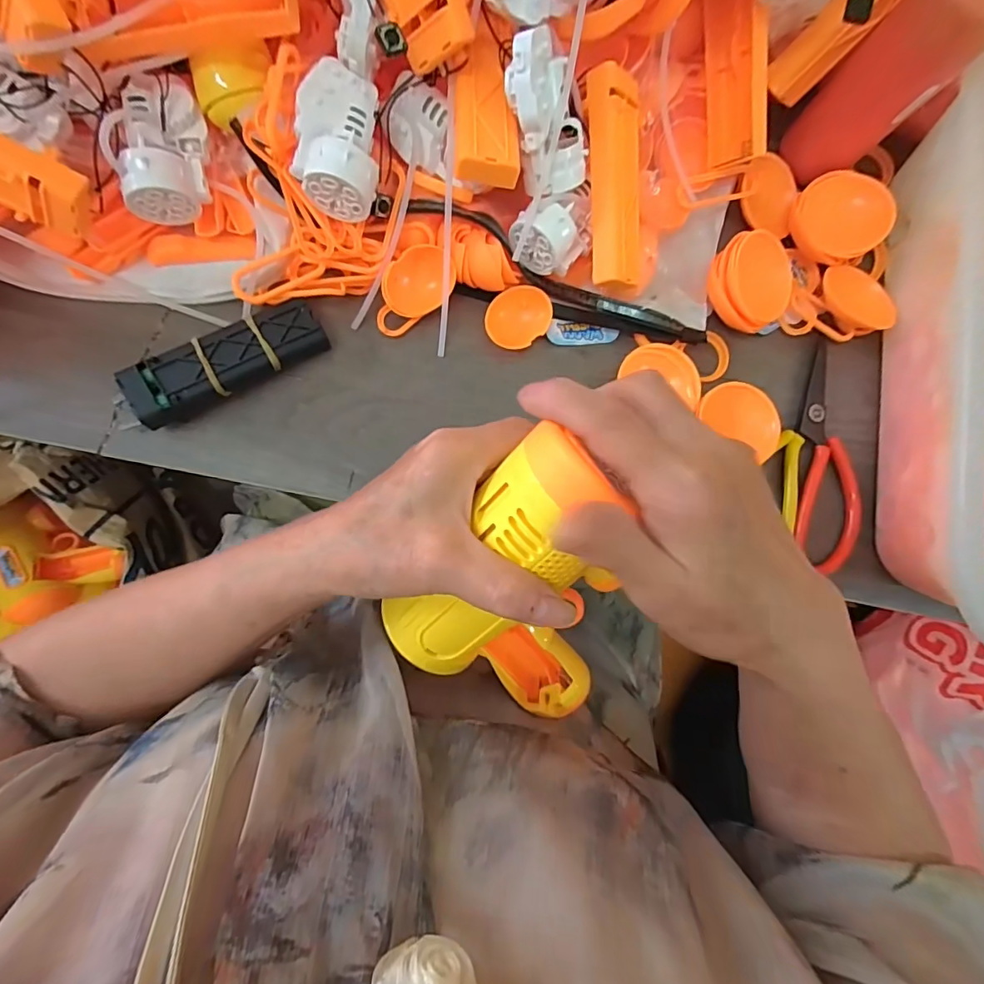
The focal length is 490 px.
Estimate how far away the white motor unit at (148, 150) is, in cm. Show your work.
Edge pixels: (161, 73), (162, 226)
True span: about 8.1 cm
Apparent span = sqrt((162 - 161)^2 + (226 - 73)^2) = 153 px
Depth = focal length * true span / apparent span = 490 * 8.1 / 153 = 25.9 cm
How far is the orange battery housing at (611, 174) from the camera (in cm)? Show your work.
Edge pixels: (610, 61), (620, 288)
True span: about 12.9 cm
Apparent span = sqrt((620 - 610)^2 + (288 - 61)^2) = 227 px
Depth = focal length * true span / apparent span = 490 * 12.9 / 227 = 27.8 cm
